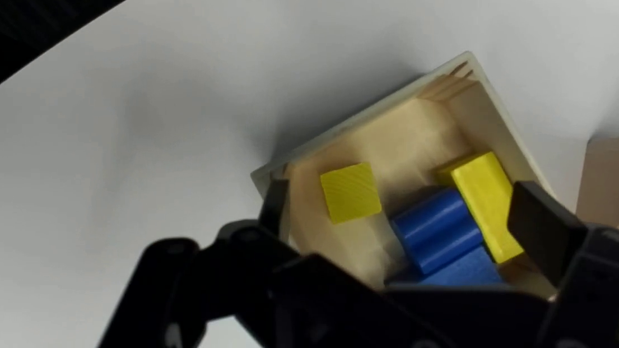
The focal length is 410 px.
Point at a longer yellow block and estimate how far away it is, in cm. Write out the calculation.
Location: (486, 204)
Edge pixels: (462, 161), (515, 255)
Size in pixels = √((515 - 462)² + (255 - 161)²) = 108 px
Physical size ≈ 6.1 cm
Depth = focal length · physical size / size in pixels = 410 · 6.1 / 108 = 23.2 cm
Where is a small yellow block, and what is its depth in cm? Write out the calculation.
Location: (352, 192)
Edge pixels: (344, 167), (357, 219)
Size in pixels = √((357 - 344)² + (219 - 167)²) = 54 px
Physical size ≈ 3.1 cm
Depth = focal length · physical size / size in pixels = 410 · 3.1 / 54 = 23.5 cm
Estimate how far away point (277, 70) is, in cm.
27.8
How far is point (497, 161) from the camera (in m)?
0.239
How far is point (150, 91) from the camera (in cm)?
27.6
